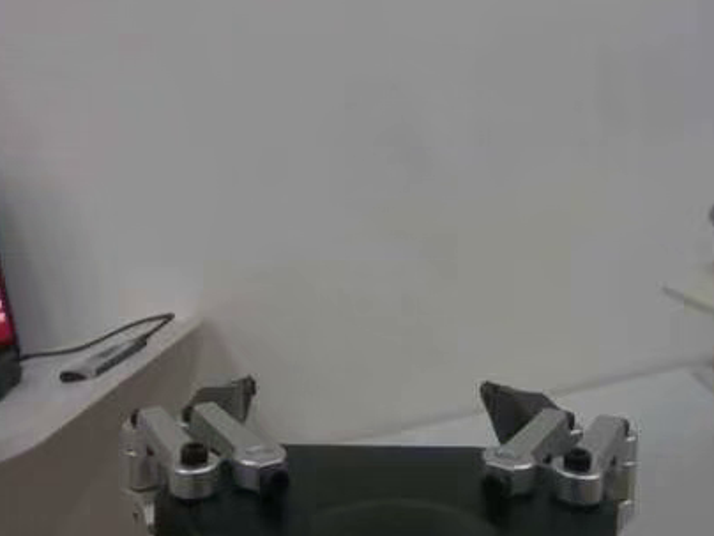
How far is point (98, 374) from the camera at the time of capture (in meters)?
0.51

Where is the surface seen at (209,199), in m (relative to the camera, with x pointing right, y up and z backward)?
(-0.180, 0.084, -0.702)

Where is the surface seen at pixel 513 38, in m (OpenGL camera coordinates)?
(0.171, 0.251, -0.628)

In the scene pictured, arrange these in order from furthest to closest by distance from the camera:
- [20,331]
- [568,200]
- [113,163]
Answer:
[20,331] → [113,163] → [568,200]

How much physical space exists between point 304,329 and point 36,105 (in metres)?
0.44

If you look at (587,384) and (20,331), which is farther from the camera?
(20,331)

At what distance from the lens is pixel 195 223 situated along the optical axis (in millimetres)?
710

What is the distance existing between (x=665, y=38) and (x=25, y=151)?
76.3 centimetres

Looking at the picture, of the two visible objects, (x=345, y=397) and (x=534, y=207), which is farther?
(x=345, y=397)

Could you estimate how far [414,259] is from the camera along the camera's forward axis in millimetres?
687

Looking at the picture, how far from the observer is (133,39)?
677 mm

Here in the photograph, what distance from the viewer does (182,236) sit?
2.348 feet

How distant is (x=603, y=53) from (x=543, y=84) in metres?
0.07

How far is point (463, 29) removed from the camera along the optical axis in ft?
2.07

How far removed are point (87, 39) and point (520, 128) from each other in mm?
523

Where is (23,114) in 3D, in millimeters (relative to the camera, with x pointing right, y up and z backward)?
(-418, 193, -711)

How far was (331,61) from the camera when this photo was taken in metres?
0.65

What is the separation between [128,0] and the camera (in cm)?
66.9

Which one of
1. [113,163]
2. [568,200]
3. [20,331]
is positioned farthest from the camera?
[20,331]

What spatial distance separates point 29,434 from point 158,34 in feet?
1.54

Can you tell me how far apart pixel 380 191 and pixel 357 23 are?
190 millimetres

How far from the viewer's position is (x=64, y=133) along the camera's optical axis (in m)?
0.71
